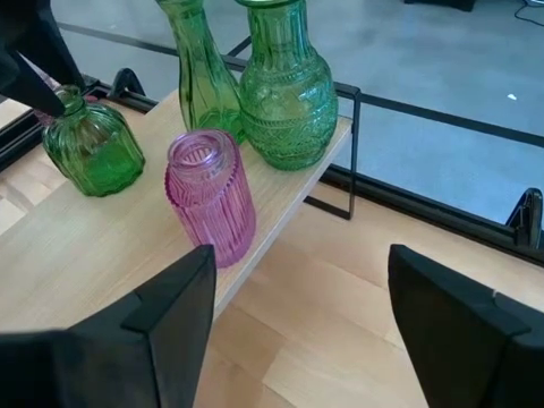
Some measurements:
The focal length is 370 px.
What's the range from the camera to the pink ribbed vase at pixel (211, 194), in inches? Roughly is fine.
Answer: Approx. 8 inches
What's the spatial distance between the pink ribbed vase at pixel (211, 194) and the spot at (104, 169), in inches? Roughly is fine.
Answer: Approx. 5 inches
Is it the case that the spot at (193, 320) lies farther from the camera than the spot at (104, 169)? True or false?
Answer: False
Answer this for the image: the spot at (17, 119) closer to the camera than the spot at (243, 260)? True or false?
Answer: False
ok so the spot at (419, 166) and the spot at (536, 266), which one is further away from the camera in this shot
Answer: The spot at (419, 166)
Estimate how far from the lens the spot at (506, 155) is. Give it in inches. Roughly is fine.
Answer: Approx. 61 inches
